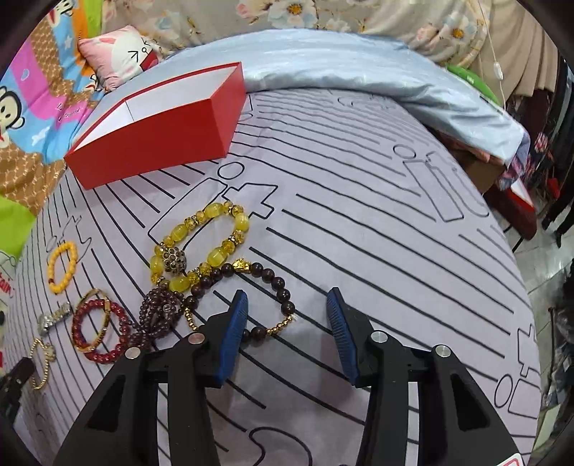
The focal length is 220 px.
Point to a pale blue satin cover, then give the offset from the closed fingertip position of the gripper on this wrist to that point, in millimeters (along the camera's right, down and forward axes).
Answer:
(359, 65), offset (150, -411, 216)

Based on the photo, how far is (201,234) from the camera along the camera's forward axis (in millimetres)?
157

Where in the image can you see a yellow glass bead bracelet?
(201, 247)

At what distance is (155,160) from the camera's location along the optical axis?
19.6cm

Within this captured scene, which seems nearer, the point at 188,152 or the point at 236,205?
the point at 236,205

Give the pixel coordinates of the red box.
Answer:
(158, 125)

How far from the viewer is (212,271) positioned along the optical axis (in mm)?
137

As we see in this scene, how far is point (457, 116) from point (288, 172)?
0.402 meters

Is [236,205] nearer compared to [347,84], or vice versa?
[236,205]

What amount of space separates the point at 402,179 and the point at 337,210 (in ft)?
0.249

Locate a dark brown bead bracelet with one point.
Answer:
(276, 283)

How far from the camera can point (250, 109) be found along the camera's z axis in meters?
0.270

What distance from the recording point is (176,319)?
0.121 m

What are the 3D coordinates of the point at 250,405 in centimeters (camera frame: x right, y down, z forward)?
(-2.0, 8.8, 9.4)

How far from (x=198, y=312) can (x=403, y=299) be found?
0.415 feet

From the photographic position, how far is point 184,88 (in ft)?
0.889

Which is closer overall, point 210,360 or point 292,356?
point 210,360

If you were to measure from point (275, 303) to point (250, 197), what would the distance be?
0.287ft

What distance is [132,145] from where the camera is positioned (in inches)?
6.80

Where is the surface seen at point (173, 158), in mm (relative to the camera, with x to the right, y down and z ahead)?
(-120, -86, 199)

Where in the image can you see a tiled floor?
[549, 280]

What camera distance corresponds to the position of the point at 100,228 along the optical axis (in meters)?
0.168
